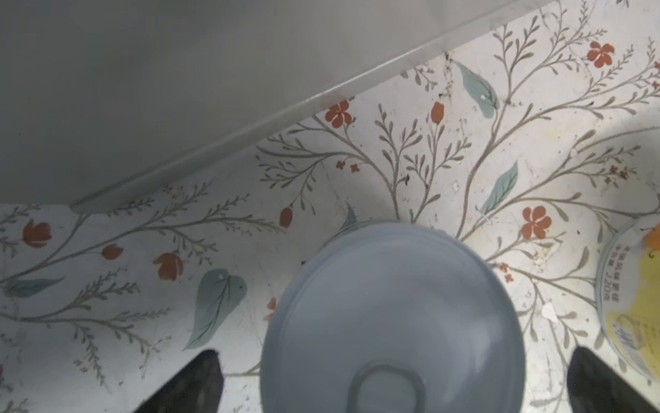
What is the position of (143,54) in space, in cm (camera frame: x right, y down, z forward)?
(-3.9, -3.1, 8.3)

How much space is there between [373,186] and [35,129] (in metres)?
0.114

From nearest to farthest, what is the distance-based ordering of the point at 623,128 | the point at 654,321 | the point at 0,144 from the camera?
the point at 0,144, the point at 654,321, the point at 623,128

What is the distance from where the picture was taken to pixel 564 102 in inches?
6.24

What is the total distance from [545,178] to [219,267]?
0.511ft

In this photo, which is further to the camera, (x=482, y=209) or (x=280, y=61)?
(x=482, y=209)

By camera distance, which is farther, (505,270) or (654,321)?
(505,270)

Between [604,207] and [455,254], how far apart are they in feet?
0.366

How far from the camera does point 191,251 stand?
17.3 centimetres

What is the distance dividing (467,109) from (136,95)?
133 millimetres

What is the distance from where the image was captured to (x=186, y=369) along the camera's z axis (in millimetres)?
96

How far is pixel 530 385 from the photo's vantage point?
15.9 cm

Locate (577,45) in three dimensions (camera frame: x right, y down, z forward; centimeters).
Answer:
(12.7, -7.7, 15.8)

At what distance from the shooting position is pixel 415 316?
0.106 meters

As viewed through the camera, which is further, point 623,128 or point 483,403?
point 623,128

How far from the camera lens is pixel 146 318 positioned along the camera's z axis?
0.174m

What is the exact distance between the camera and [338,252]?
0.105 m

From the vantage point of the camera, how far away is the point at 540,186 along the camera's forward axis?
0.522 ft

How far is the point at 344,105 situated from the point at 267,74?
6.1 centimetres

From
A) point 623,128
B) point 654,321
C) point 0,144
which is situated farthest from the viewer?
point 623,128

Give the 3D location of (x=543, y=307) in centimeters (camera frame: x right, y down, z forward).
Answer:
(10.0, 4.4, 15.9)

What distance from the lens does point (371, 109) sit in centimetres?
16.7

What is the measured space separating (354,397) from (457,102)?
4.91 inches
